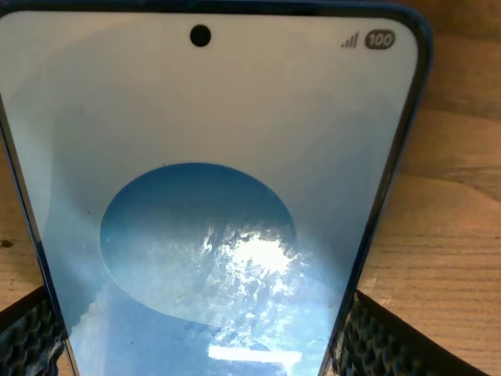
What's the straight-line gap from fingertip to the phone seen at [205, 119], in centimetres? 5.7 cm
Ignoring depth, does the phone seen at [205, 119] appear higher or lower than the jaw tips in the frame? higher
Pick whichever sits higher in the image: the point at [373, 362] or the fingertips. the fingertips
